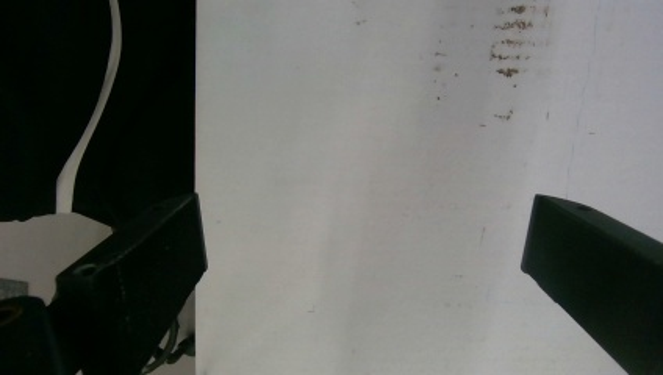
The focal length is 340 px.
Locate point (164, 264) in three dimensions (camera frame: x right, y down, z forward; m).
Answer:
(-0.038, 0.018, 0.078)

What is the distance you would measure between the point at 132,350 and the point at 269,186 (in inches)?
8.15

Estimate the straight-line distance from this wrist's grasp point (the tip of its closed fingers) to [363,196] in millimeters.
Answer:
161

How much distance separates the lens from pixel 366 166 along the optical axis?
0.269m

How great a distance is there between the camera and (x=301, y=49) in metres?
0.254

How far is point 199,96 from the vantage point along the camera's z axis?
0.259 m

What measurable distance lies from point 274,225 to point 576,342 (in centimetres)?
28.3

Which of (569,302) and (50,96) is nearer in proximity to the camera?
(569,302)

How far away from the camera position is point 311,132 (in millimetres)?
264

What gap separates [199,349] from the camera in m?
0.291

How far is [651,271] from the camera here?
0.201 feet

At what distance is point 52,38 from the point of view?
31.5 cm

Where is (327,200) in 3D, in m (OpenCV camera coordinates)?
(-0.003, 0.011, 0.273)

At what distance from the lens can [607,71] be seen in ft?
0.847

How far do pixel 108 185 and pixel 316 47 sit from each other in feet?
0.931

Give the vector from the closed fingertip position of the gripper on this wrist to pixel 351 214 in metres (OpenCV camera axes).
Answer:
(0.007, 0.016, 0.163)

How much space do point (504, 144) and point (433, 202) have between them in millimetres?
71

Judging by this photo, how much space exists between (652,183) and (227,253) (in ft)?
1.151

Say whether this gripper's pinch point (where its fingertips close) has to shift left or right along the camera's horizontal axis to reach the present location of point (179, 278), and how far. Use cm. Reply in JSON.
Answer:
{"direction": "left", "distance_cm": 4.6}

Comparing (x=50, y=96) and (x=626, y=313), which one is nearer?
(x=626, y=313)

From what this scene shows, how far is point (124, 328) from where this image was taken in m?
0.064

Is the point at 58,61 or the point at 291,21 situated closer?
the point at 291,21

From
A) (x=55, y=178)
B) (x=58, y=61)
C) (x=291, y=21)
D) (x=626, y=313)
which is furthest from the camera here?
(x=55, y=178)

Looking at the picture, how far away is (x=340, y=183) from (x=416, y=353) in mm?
165

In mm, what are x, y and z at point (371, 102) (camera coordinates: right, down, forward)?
(31, -65, 261)

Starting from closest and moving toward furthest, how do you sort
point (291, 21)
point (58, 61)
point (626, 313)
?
1. point (626, 313)
2. point (291, 21)
3. point (58, 61)

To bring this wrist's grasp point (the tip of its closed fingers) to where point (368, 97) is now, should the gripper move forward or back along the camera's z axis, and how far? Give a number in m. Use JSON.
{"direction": "forward", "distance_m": 0.148}
